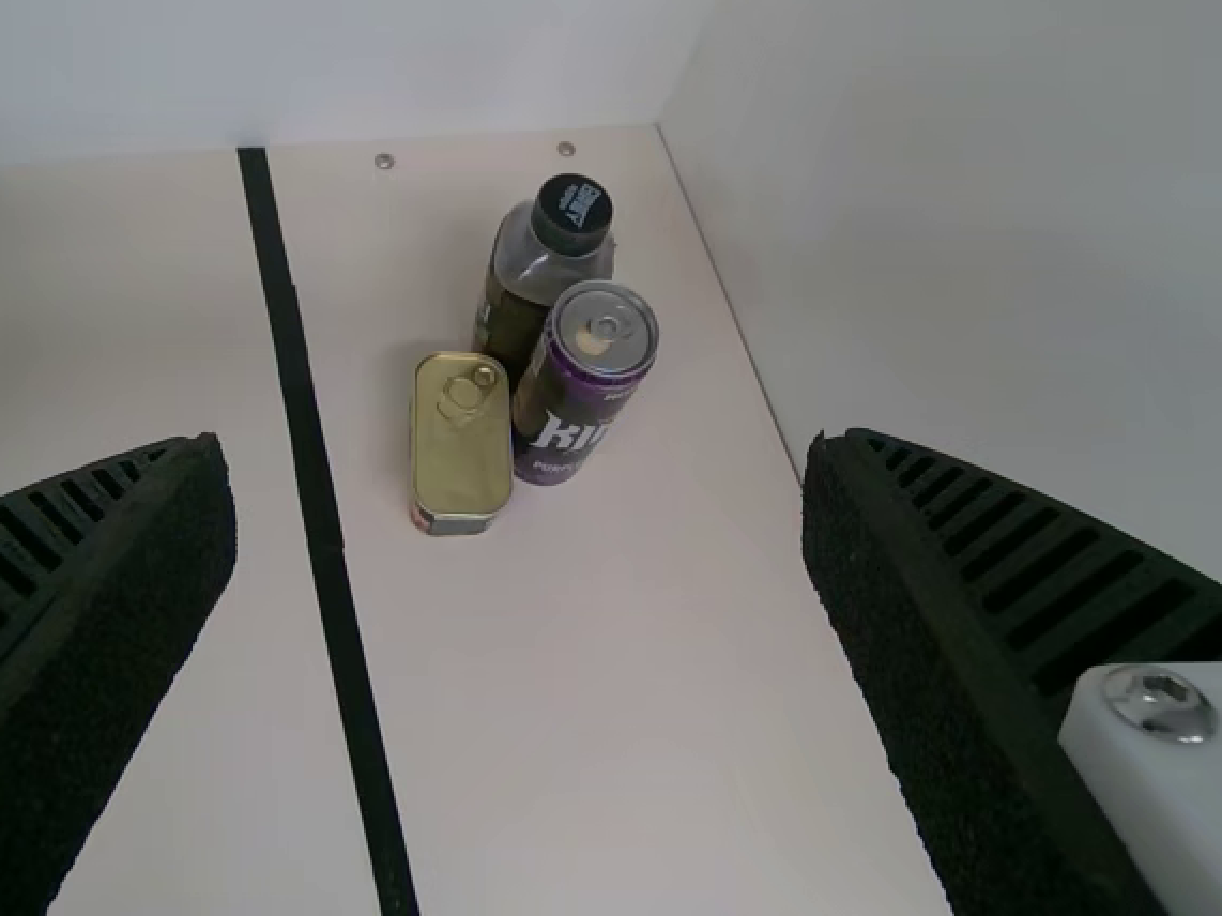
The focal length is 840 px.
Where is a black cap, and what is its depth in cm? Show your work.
Pixel: (570, 215)
Edges: (559, 253), (584, 178)
Apparent span = sqrt((584 - 559)^2 + (253 - 178)^2) = 79 px
Physical span: about 4.1 cm
Depth = focal length * physical span / apparent span = 840 * 4.1 / 79 = 43.6 cm
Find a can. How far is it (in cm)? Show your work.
Pixel: (600, 343)
Edges: (531, 362), (621, 407)
Apparent span = sqrt((621 - 531)^2 + (407 - 362)^2) = 101 px
Physical span: about 5.0 cm
Depth = focal length * physical span / apparent span = 840 * 5.0 / 101 = 41.6 cm
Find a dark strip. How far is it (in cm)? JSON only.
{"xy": [281, 294], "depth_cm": 54.1}
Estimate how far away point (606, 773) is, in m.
0.47
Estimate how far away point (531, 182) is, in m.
0.63
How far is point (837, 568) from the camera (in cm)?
10.3
